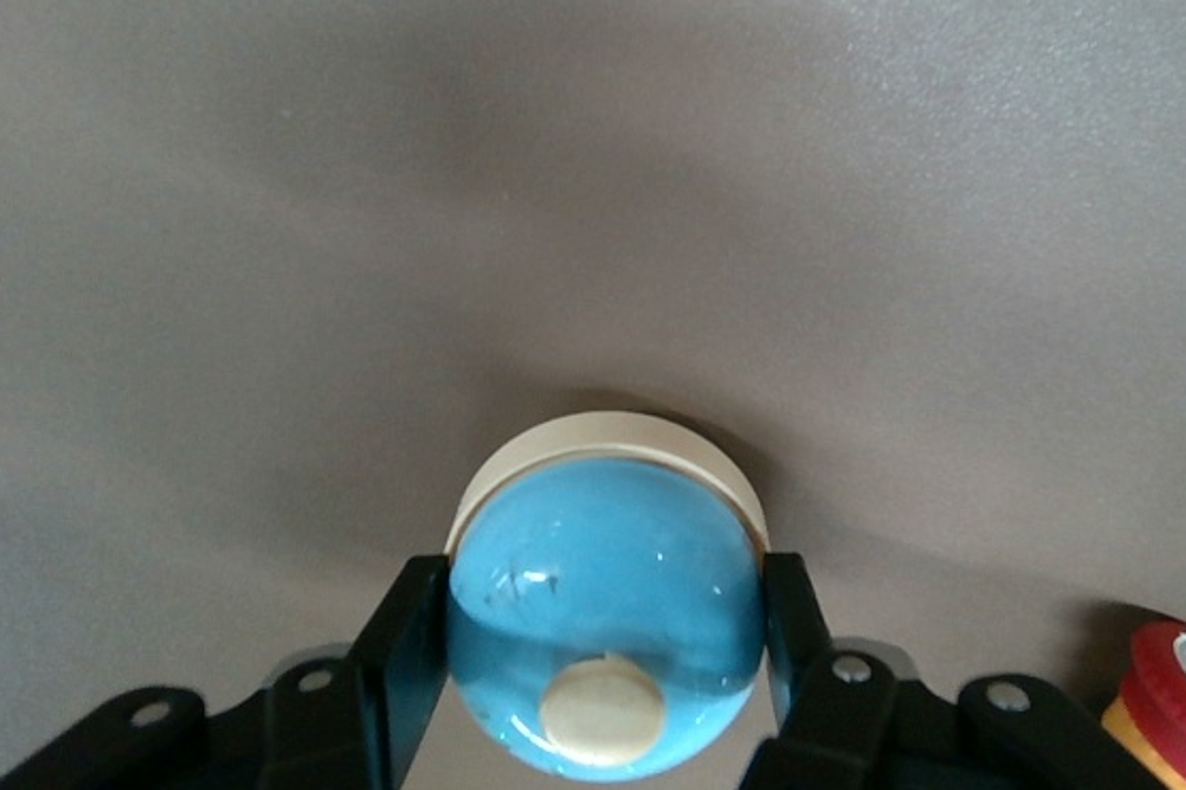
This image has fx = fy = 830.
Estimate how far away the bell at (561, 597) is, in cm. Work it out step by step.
Actual size ~ 5.2 cm
Opposite edges: (448, 597), (761, 597)
Apparent size = 761 - 448 = 313 px
Depth = focal length * actual size / apparent size = 830 * 5.2 / 313 = 13.8 cm
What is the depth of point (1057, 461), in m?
0.162
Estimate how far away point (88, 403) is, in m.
0.171
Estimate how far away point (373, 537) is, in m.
0.176
